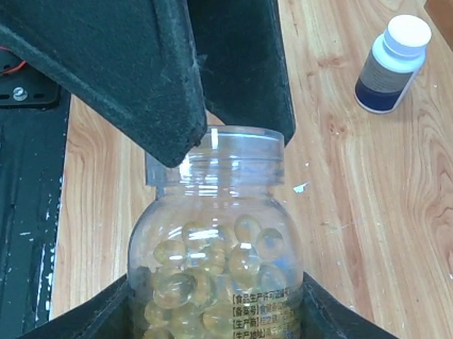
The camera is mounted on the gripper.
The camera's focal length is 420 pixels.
Okay, and how long is the vial seen at [395, 62]? close to 0.096 m
Hey, how wide's the white cap? roughly 0.037 m
How wide is the vial seen at [395, 62] from the gripper's point of view? I'd say 0.047 m.
